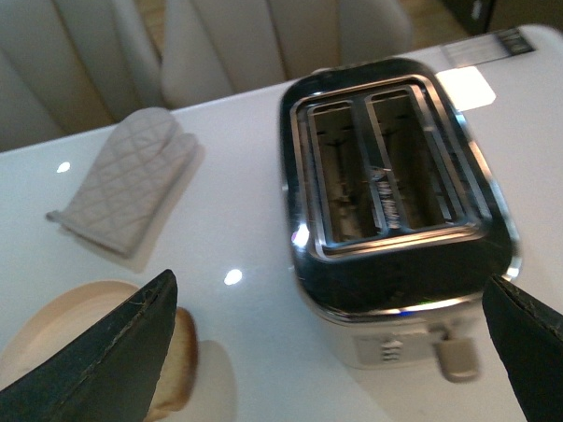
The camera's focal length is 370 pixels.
How far forward must the end effector still travel before its fingertips draw level with the toaster at (401, 232), in centimetres?
Answer: 13.3
Which way is the bread at (177, 375) from the gripper, left or right?
Answer: left
What's the tool-frame vertical offset between the gripper's line and the bread at (177, 375), in centimetres? Use signs: + is down.
Answer: +24.8
The toaster at (401, 232) sideways from the fingers: how far, in centimetres? Count right as positive.
Answer: +6.2
Determine the axial distance between the fingertips and the bread at (177, 375). (Unit: centimetres)
Answer: 14.4
